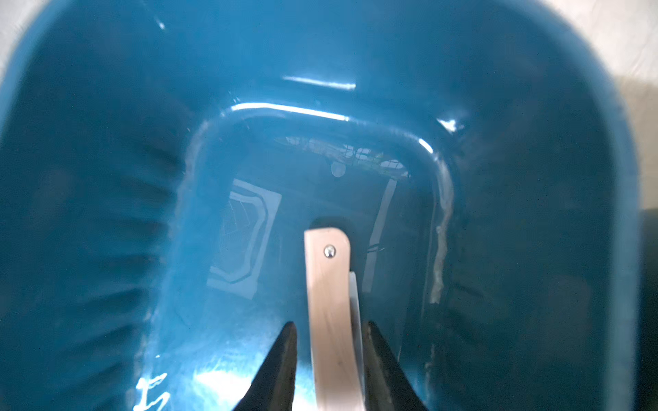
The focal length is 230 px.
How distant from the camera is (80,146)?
79 mm

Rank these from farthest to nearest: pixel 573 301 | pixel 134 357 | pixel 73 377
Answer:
pixel 134 357 > pixel 73 377 > pixel 573 301

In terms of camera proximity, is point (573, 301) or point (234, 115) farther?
point (234, 115)

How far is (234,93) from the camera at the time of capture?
0.377 feet

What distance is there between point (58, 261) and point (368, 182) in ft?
0.406

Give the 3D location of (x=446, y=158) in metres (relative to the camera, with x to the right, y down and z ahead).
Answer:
(0.058, -0.021, 0.113)

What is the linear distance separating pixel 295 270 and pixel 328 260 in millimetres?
32

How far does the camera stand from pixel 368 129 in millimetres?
119

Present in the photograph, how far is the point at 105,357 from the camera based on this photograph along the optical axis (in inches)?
3.92

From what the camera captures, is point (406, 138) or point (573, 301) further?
point (406, 138)

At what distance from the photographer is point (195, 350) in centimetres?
11.4

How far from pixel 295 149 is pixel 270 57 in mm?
40

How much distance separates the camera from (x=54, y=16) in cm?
6.4

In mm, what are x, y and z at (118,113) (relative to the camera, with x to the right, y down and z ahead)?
(-79, -32, 87)

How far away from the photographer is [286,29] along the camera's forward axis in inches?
3.19

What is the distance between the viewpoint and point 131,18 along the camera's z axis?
0.075 meters

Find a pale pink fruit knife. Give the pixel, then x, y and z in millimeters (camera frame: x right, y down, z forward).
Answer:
(329,301), at (1, 35, 89)
